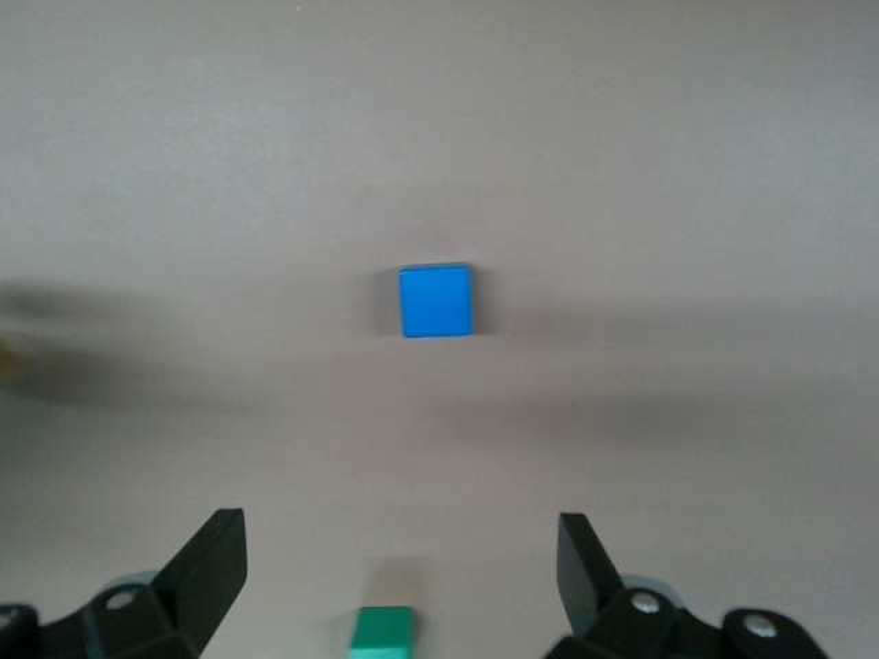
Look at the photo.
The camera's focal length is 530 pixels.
The span of the blue block at pixel (434, 291) from edge to edge is 2.0 inches.
The estimated depth of the blue block at pixel (434, 291) from the camera is 14.9 inches.
